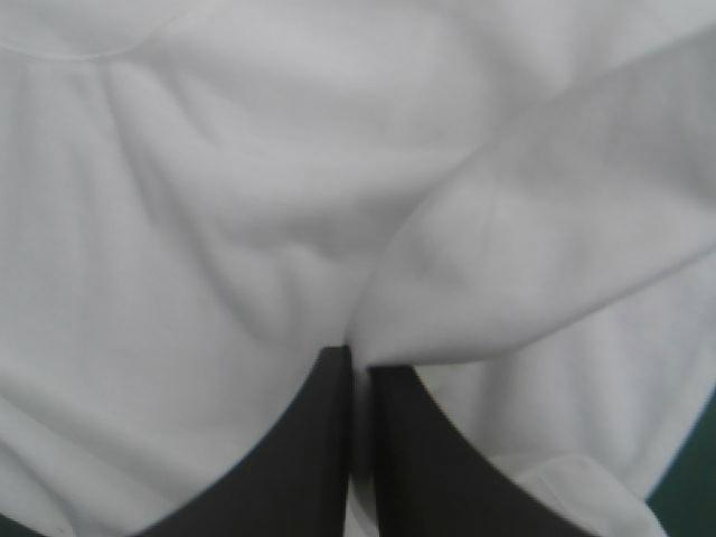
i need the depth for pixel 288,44 17.1 centimeters
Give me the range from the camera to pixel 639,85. 15.8 centimeters
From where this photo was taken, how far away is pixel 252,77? 17.6 centimeters
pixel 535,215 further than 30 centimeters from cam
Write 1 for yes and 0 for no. 0
